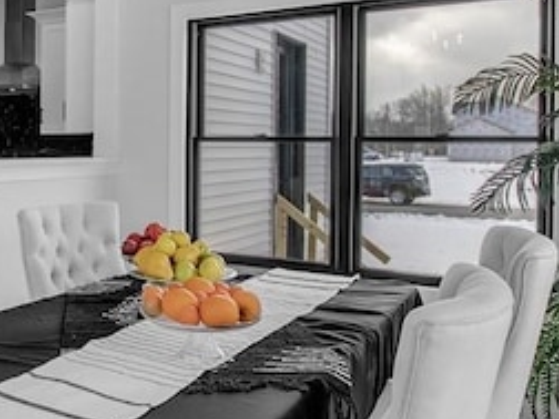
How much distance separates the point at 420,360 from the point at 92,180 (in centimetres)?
334

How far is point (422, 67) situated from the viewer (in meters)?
3.83

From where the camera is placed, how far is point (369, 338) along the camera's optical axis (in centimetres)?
208

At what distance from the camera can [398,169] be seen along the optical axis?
3912mm

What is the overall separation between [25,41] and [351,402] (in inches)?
200

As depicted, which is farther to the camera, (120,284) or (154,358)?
(120,284)

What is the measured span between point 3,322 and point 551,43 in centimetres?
273

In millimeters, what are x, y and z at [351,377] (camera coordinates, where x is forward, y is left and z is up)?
(1809, -154, -394)

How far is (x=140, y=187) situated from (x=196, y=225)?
0.42 meters

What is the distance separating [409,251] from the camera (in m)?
3.96

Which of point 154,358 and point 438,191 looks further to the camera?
point 438,191

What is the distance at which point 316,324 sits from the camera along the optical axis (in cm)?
213

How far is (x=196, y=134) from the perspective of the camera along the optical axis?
4247 millimetres

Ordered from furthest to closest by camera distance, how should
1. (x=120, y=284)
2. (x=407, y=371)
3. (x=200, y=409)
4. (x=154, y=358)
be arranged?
(x=120, y=284) > (x=154, y=358) > (x=200, y=409) > (x=407, y=371)

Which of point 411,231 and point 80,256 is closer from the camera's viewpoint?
point 80,256

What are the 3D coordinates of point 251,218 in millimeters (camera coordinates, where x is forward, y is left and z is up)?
(4297, 180, -48)

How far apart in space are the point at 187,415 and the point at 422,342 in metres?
0.50

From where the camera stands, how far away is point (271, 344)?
1.90 metres

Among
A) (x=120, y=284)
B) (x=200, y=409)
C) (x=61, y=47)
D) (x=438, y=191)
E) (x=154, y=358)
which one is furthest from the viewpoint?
(x=61, y=47)

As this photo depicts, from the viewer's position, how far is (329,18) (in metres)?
3.91

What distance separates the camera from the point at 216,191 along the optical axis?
4315 millimetres

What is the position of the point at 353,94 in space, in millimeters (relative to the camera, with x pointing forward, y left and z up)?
(3876, -362, 606)

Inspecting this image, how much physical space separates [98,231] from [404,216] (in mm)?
1690
